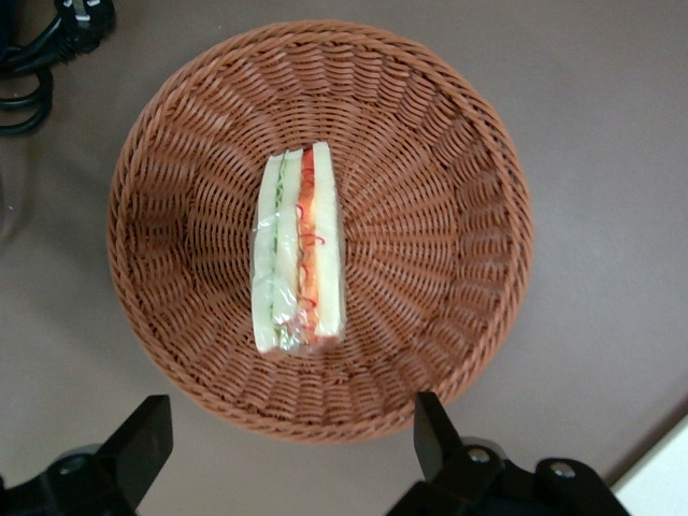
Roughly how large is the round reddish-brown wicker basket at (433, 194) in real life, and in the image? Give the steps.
Physical span: about 29.0 cm
Edge pixels: (109, 231), (531, 231)
Apparent span = 531 - 109 = 422 px
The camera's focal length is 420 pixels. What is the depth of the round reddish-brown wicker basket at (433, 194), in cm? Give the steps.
Distance = focal length * physical span / apparent span = 420 * 29.0 / 422 = 28.9 cm
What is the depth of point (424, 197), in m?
0.316
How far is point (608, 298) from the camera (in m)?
0.342
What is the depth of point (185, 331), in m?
0.321
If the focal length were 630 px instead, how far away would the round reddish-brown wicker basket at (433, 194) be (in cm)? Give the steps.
Distance = focal length * physical span / apparent span = 630 * 29.0 / 422 = 43.3 cm
